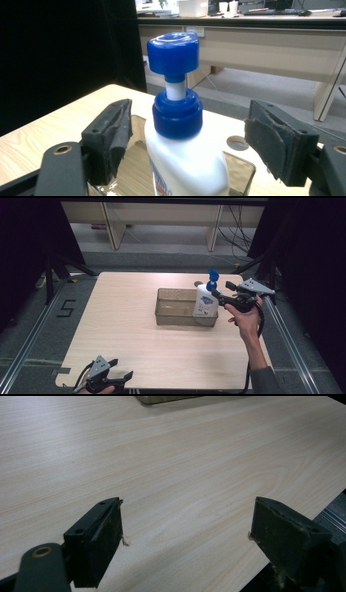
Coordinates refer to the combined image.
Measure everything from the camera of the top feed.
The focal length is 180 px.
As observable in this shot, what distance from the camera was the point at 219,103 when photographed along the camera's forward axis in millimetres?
1636

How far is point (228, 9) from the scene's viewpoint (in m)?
1.616

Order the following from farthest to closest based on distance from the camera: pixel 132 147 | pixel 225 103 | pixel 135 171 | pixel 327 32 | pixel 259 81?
pixel 259 81, pixel 225 103, pixel 327 32, pixel 132 147, pixel 135 171

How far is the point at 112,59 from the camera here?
147.9 centimetres

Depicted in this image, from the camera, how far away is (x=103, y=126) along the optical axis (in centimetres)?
7.1

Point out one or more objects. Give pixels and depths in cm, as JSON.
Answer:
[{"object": "bottle", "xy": [185, 163], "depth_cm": 11.3}]

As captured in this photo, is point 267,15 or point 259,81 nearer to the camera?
point 267,15

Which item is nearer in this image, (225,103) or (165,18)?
(165,18)

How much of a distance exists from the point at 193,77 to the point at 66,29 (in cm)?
113.1

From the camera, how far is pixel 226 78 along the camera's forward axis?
2063mm

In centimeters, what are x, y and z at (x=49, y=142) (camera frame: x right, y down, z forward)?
(-31.0, 11.2, 44.3)

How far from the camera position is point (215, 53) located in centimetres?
149.3

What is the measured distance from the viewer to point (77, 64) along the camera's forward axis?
4.313 feet

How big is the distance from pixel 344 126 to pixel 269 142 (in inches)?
67.25

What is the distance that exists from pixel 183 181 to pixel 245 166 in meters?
0.191

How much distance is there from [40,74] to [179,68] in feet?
4.469

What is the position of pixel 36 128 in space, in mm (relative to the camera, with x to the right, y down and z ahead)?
(-384, 87, 495)

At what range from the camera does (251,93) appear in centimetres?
173.4
